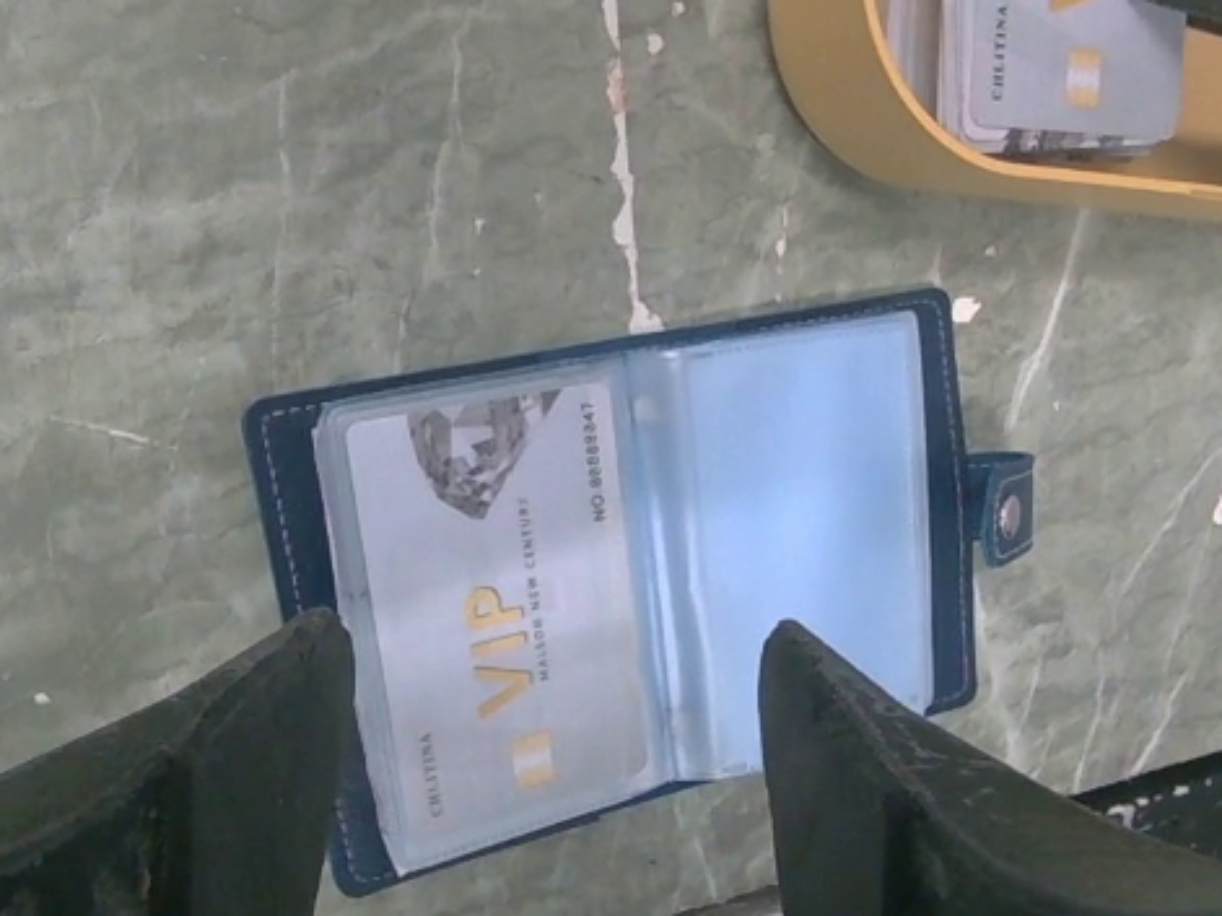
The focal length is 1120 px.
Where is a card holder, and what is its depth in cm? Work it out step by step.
Pixel: (566, 515)
Endpoints: (615, 342), (704, 779)
Size in the image = sqrt((704 - 615)^2 + (779 - 342)^2) = 446 px
Actual size ≈ 9.8 cm
Distance from the camera = focal length * actual size / size in the image = 1120 * 9.8 / 446 = 24.6 cm
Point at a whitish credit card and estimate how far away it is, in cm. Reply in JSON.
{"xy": [1072, 48], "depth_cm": 22.6}
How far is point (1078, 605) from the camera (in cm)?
29.3
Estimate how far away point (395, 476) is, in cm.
21.0
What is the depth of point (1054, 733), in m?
0.298
